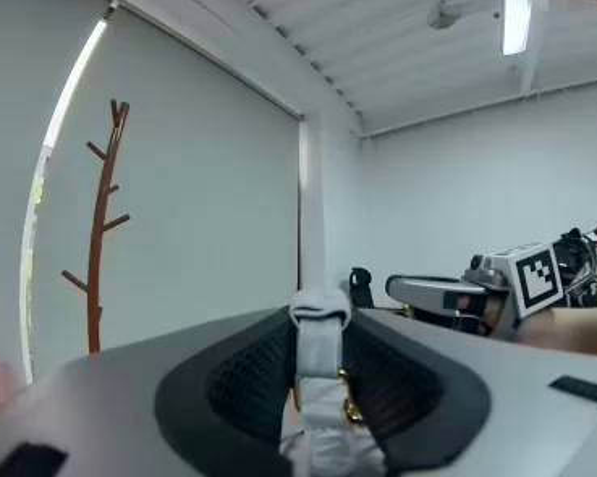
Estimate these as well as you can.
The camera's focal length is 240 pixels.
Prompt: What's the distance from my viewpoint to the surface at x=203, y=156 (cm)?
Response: ~135 centimetres.

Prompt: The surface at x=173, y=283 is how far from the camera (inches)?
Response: ~48 inches.

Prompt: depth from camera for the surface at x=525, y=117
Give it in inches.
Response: ~70 inches.

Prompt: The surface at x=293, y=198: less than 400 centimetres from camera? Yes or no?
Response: Yes.

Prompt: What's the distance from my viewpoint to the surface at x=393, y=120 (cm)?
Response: ~254 centimetres.

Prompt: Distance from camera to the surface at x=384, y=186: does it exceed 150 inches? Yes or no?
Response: No.

